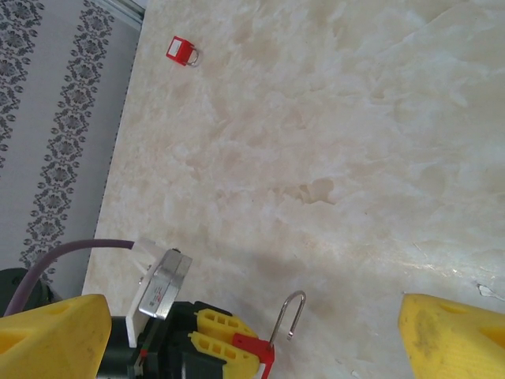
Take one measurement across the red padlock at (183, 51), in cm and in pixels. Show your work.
True span ≈ 3.9 cm
Endpoints: (178, 63), (189, 41)
Apparent span = √((189 - 178)² + (63 - 41)²) = 25 px
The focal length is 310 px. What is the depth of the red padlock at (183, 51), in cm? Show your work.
Distance from the camera = focal length × true span / apparent span = 310 × 3.9 / 25 = 48.4 cm
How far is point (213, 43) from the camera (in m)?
0.497
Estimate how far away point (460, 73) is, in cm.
25.2
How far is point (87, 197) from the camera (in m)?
0.716
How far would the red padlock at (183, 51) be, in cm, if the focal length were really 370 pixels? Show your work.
Distance from the camera = focal length × true span / apparent span = 370 × 3.9 / 25 = 57.7 cm
